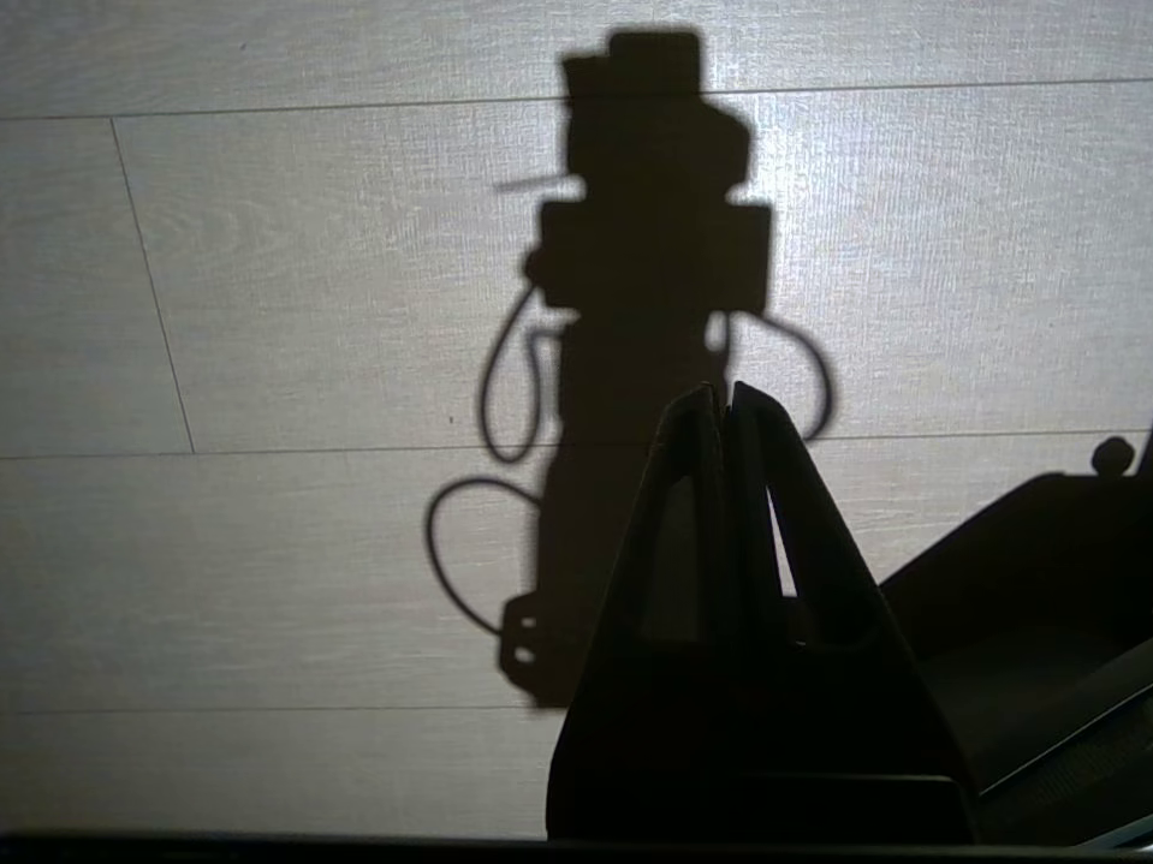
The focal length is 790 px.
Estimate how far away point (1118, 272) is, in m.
0.442
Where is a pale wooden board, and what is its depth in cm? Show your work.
Location: (23, 344)
Endpoints: (26, 123), (35, 453)
Size in the image = √((35 − 26)² + (453 − 123)²) = 330 px
Physical size ≈ 20.0 cm
Depth = focal length × physical size / size in the image = 790 × 20.0 / 330 = 47.9 cm
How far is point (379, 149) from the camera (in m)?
0.426
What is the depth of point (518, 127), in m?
0.421
